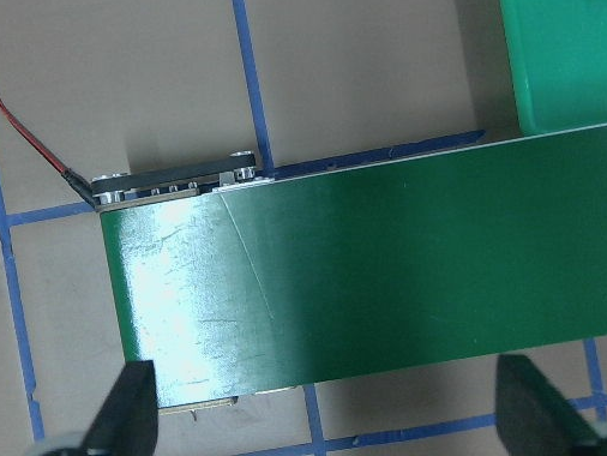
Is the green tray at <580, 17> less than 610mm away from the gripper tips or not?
yes
